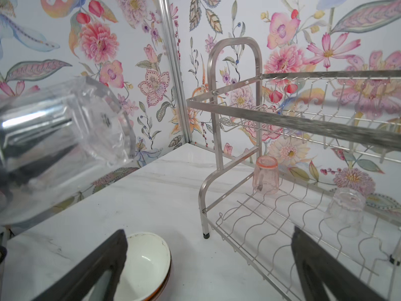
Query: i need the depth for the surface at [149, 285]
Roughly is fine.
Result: About 321 millimeters.
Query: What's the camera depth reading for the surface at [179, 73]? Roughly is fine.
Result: About 824 millimeters.
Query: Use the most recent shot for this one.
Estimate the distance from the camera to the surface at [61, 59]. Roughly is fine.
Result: About 555 millimeters.
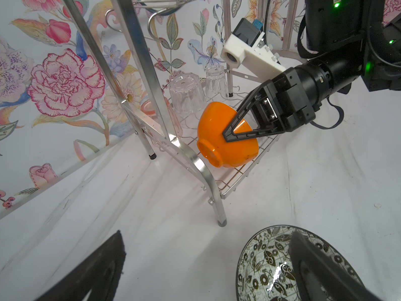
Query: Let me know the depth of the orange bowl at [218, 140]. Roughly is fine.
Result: About 249 millimeters.
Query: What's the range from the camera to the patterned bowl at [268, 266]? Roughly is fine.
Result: About 206 millimeters.
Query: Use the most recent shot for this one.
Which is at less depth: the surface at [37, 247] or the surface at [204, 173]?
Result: The surface at [204, 173].
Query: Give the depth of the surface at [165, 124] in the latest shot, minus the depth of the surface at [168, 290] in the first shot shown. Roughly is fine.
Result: -149 millimeters.
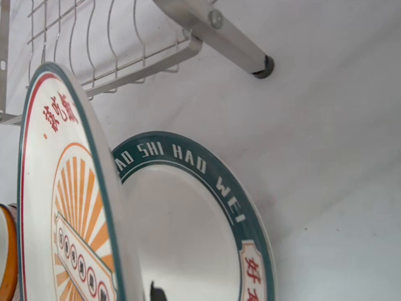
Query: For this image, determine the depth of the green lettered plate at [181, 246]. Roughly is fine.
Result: About 237 millimeters.
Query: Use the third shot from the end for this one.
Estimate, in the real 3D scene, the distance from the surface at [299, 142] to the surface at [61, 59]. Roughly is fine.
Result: About 822 millimeters.
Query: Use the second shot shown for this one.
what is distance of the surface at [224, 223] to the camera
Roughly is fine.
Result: About 286 millimeters.
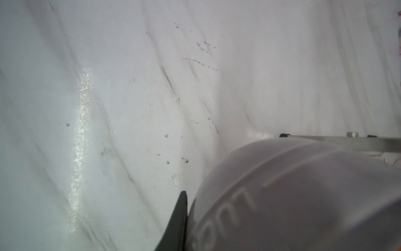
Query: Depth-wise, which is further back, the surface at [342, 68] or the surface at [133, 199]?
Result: The surface at [342, 68].
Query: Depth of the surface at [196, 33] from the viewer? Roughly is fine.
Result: About 189 millimeters.
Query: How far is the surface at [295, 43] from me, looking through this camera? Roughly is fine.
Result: About 241 millimeters.
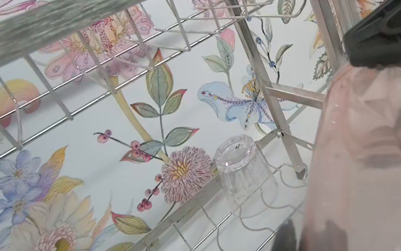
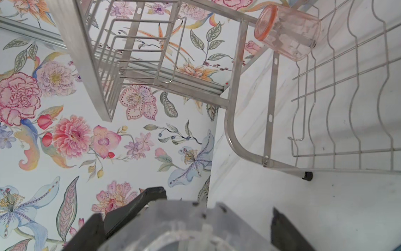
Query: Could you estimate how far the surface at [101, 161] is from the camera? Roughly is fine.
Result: About 786 millimeters.
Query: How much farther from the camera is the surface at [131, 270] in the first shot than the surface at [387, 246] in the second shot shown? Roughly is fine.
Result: 108 millimeters.
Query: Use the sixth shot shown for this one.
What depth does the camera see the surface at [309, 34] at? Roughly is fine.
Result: About 360 millimeters.
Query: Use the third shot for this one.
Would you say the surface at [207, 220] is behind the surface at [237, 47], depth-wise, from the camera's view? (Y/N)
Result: Y.
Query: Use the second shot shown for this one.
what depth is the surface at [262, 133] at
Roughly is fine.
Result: About 225 millimeters.
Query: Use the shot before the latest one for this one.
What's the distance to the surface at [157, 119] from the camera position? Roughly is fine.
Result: About 605 millimeters.
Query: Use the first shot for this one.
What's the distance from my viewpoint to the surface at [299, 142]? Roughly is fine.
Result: About 549 millimeters.
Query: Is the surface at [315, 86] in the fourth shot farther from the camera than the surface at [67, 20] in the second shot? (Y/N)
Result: N.
